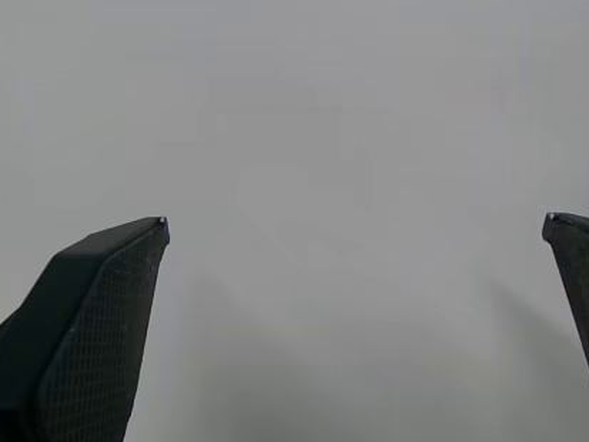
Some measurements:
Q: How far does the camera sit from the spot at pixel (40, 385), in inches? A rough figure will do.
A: 2in.
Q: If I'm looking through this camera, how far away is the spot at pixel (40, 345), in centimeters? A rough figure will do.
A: 6cm.
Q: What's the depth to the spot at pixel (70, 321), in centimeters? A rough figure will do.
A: 7cm.
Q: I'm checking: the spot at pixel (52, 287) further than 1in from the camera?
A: Yes.
